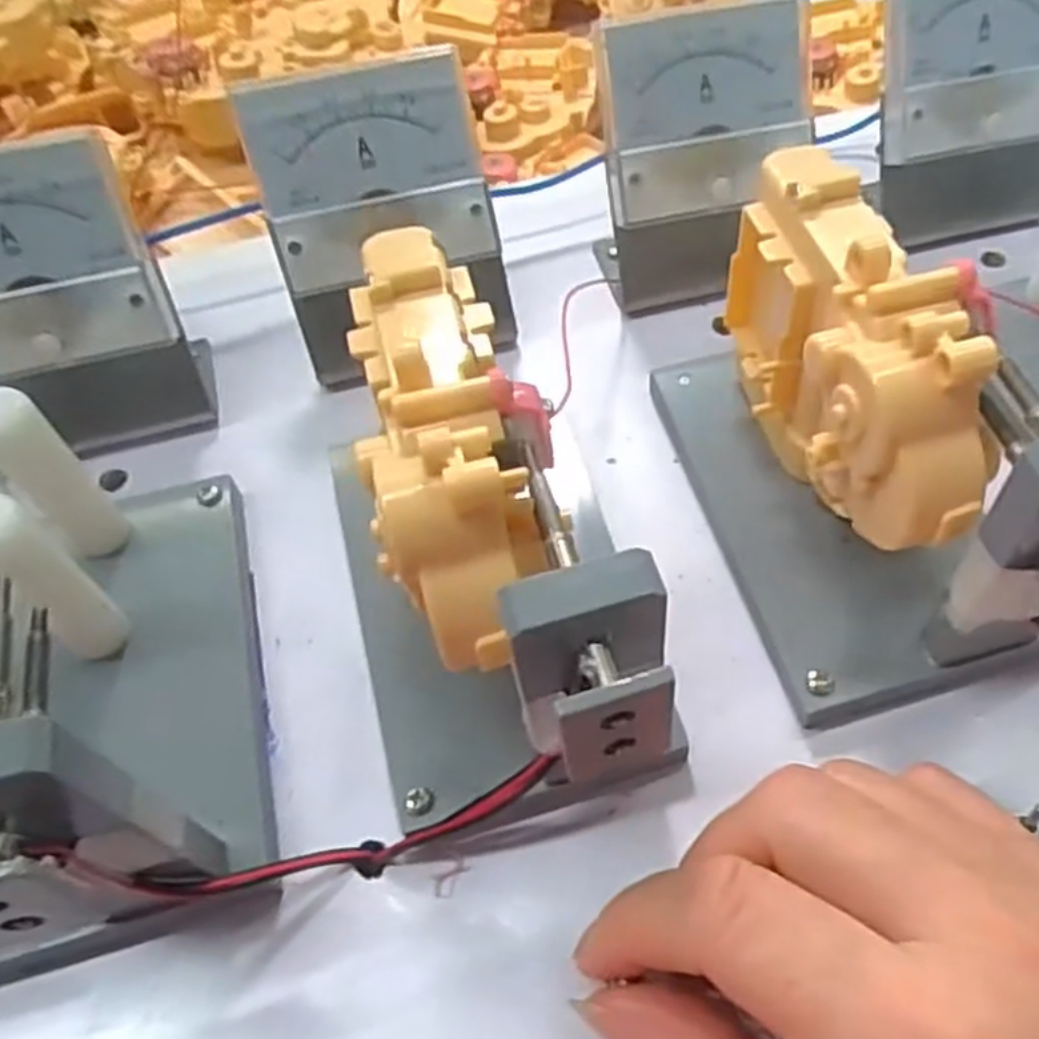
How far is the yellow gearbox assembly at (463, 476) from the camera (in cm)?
19.2
